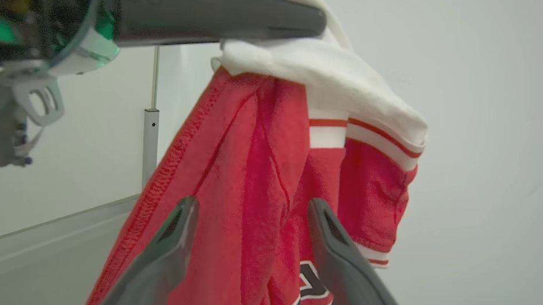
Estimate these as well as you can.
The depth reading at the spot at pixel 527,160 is 49.5cm.
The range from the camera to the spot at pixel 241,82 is 11.5cm.
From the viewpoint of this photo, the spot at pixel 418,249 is 61.6cm away.
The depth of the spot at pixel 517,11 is 48.8cm.
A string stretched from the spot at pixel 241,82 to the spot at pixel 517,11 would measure 60.0cm.
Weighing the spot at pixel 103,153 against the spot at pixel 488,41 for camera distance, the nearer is the spot at pixel 488,41.
